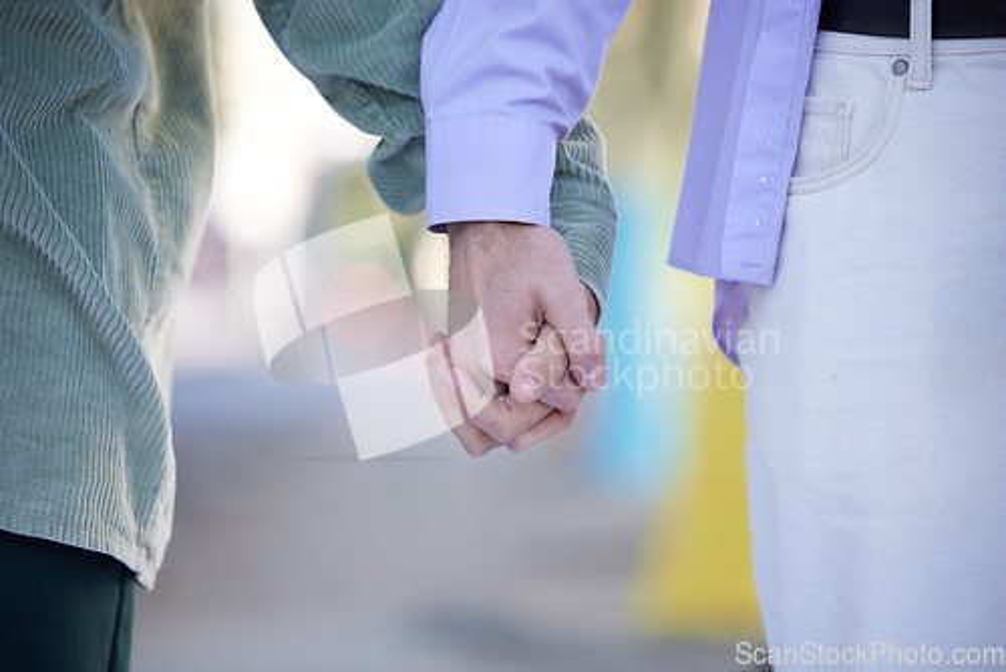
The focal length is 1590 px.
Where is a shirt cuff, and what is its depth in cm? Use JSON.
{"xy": [487, 170], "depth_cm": 129.7}
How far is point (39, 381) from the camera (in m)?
1.102
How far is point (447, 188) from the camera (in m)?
1.309
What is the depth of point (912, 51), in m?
1.251
